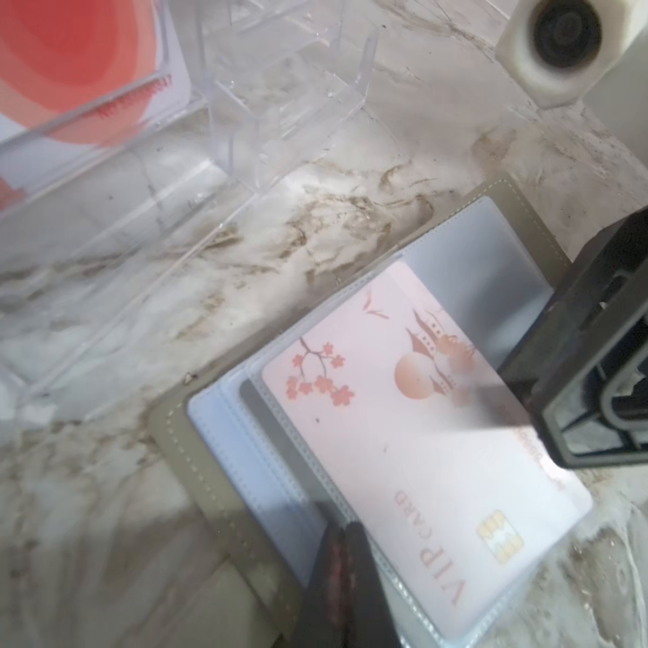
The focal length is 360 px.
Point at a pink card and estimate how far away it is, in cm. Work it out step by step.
Pixel: (409, 419)
Edges: (352, 506), (507, 388)
Size in the image = sqrt((507 - 352)^2 + (506 - 388)^2) = 195 px
Physical size ≈ 5.5 cm
Distance from the camera = focal length * physical size / size in the image = 360 * 5.5 / 195 = 10.2 cm
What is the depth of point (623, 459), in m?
0.080
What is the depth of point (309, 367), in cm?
10.6
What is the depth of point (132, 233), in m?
0.118
